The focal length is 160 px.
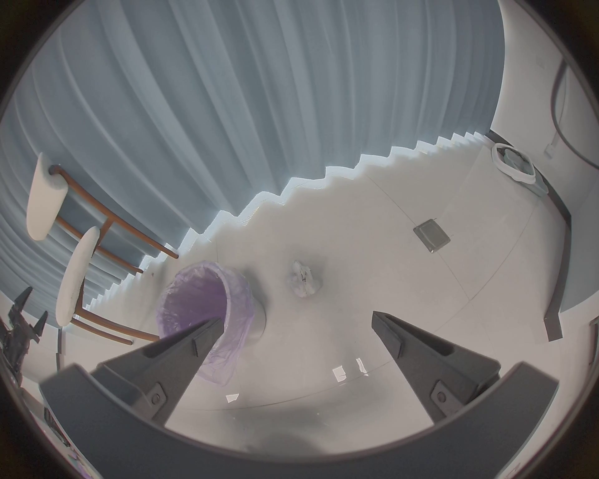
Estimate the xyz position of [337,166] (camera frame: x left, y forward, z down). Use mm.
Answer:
(-194, 754, -366)

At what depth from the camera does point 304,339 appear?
439 millimetres

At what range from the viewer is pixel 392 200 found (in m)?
0.626

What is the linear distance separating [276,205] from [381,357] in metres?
0.724

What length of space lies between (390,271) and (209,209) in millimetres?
808

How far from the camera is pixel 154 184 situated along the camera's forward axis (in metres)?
0.452

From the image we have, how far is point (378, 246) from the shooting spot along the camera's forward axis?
0.541 meters

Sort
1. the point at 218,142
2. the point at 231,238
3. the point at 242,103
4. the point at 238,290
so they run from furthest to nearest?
the point at 231,238, the point at 218,142, the point at 242,103, the point at 238,290

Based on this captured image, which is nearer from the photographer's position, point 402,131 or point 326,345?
point 326,345

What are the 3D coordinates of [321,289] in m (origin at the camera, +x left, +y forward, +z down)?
(-0.075, 0.511, 0.160)

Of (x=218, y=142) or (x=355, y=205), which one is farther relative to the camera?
(x=355, y=205)

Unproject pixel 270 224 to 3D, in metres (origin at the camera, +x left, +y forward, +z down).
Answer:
(0.123, 0.705, -0.070)

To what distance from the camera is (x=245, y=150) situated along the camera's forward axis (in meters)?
0.582

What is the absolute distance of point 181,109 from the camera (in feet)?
1.119

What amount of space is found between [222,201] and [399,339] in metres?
0.744

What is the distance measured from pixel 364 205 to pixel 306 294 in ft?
1.421

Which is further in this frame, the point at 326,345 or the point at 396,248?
the point at 396,248

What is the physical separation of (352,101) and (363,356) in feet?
2.831

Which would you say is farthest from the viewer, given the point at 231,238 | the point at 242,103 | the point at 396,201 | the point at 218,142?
the point at 231,238

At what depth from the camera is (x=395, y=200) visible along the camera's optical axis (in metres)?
0.627

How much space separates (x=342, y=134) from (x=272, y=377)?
0.930 meters

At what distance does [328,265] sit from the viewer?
547 millimetres

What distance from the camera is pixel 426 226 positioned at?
20.71 inches
